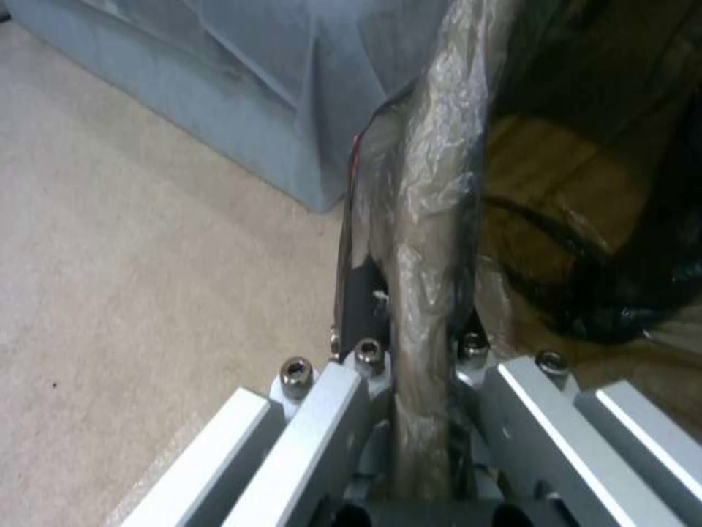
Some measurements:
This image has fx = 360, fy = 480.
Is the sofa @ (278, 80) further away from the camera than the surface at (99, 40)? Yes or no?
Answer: No
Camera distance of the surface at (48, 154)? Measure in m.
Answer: 0.799 m
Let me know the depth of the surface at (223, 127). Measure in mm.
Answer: 720 mm
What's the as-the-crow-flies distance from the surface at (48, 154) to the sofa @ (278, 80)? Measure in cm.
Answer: 63.3 cm
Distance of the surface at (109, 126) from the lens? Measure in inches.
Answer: 33.8 in
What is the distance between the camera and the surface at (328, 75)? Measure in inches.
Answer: 19.2 in
